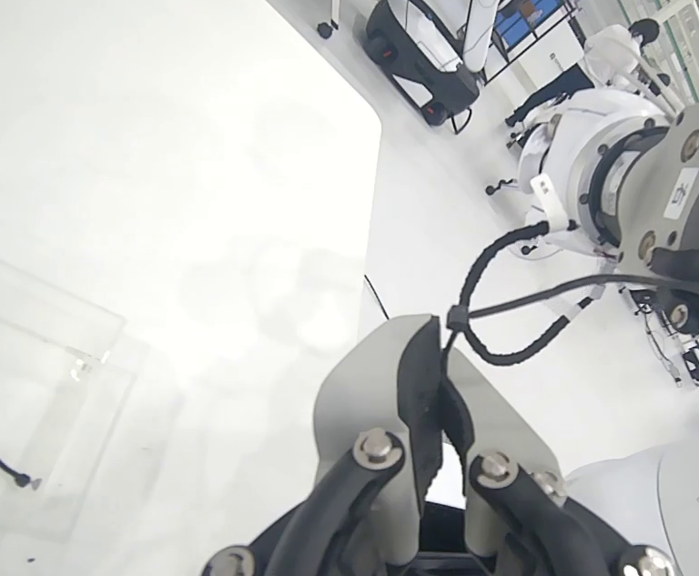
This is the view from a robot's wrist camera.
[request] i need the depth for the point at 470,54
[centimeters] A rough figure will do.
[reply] 265
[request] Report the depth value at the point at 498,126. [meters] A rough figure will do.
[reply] 3.89
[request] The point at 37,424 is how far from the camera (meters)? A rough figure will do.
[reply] 0.22
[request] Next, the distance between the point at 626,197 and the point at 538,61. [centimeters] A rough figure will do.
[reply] 488
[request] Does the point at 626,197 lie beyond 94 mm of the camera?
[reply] Yep.
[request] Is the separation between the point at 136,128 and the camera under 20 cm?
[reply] Nope.
